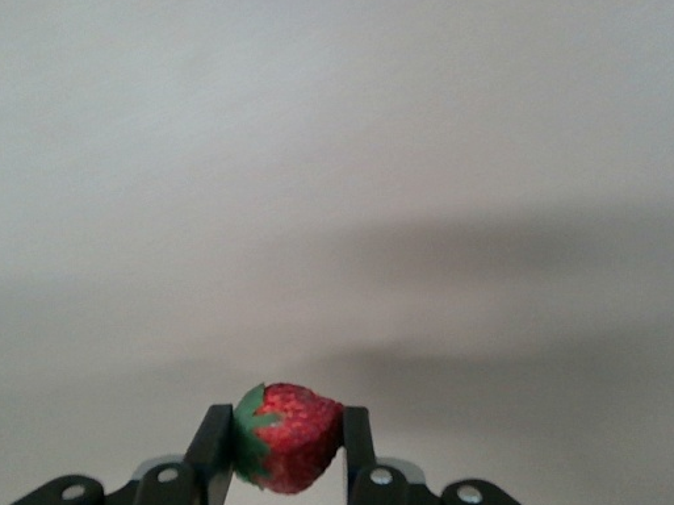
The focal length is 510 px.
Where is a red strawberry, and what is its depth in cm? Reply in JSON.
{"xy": [287, 426], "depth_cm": 14.4}
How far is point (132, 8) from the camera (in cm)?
21.6
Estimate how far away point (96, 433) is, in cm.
25.4
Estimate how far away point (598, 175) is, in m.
0.210
